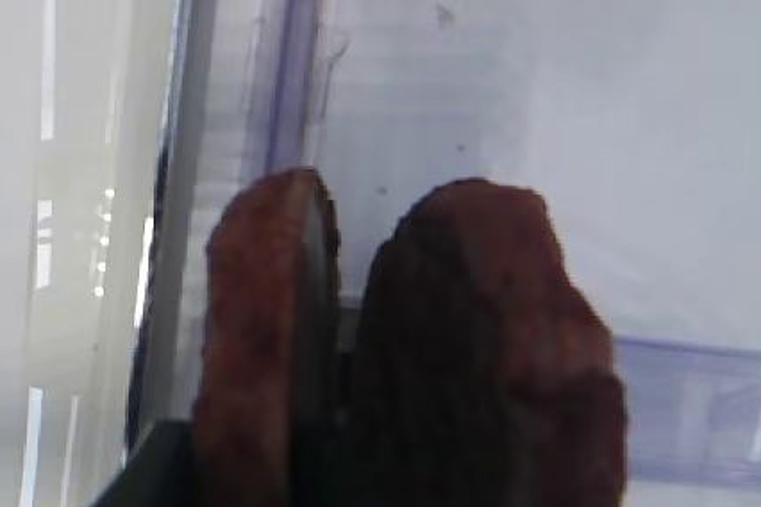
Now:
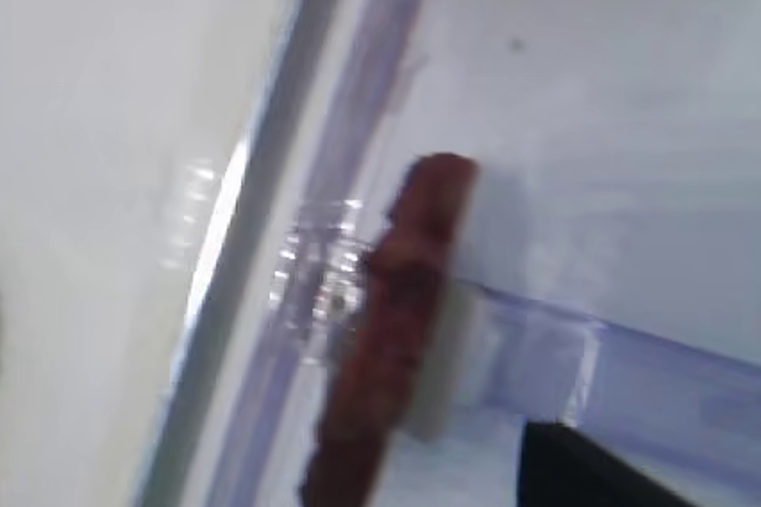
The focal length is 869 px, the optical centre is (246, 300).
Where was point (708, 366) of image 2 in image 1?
[700, 356]
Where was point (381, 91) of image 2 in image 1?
[299, 95]
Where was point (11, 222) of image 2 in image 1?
out of view
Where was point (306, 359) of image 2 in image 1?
hidden
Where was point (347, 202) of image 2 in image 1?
hidden
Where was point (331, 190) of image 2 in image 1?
hidden
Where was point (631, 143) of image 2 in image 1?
[591, 120]
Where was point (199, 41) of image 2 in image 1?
[44, 56]
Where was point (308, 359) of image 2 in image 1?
hidden
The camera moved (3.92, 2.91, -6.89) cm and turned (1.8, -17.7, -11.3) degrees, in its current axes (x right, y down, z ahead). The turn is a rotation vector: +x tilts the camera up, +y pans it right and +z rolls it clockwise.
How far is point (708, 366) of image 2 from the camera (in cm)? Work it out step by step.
Match in image 1: (700, 356)
Lens distortion: small
Without the rotation = (700, 356) rotated by (-1.8, 17.7, 11.3) degrees = (1094, 544)
Disparity in x = 1094 - 708 = 386 px
Pixels from centre = 1094 - 246 = 848 px
Depth = (focal length * move right - pixels from centre * move ahead) / disparity = (869 * 3.92 - 848 * (-6.89)) / 386 = (3406.48 - (-5842.72)) / 386 = 9249.2 / 386 = 24.0 cm
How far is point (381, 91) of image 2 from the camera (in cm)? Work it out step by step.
Match in image 1: (299, 95)
Lens distortion: small
Without the rotation = (299, 95) rotated by (-1.8, 17.7, 11.3) degrees = (621, 152)
Disparity in x = 621 - 381 = 240 px
Pixels from centre = 621 - 246 = 375 px
Depth = (focal length * move right - pixels from centre * move ahead) / disparity = (869 * 3.92 - 375 * (-6.89)) / 240 = (3406.48 - (-2583.75)) / 240 = 5990.23 / 240 = 25.0 cm
